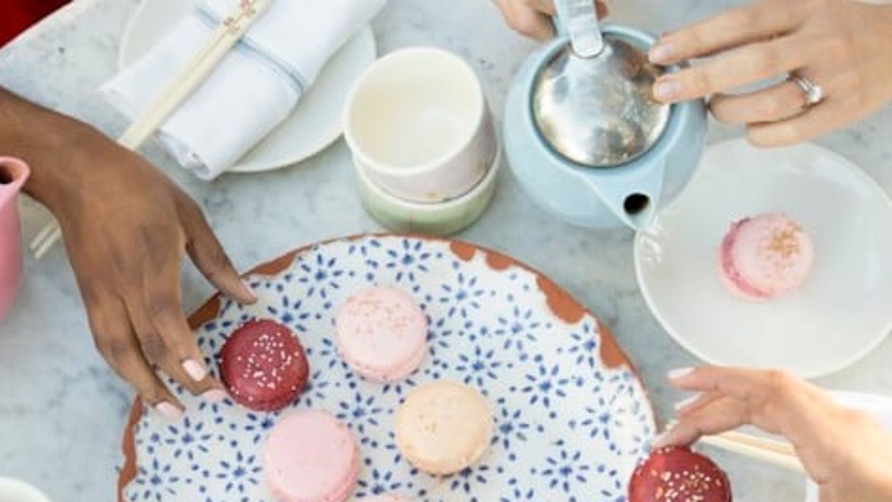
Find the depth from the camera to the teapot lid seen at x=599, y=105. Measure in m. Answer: The camera is 1.029 meters from the teapot lid seen at x=599, y=105.
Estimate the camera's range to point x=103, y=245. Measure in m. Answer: Point x=103, y=245 sits about 1.125 meters away.
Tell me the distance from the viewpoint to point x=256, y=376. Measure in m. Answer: Roughly 1.111 meters.
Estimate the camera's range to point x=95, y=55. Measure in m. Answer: The depth is 1.212 meters.
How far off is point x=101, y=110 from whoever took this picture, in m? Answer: The depth is 1.202 meters.
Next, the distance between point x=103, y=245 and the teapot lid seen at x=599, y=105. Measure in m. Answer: 0.261 meters
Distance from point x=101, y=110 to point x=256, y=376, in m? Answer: Just about 0.188 meters.
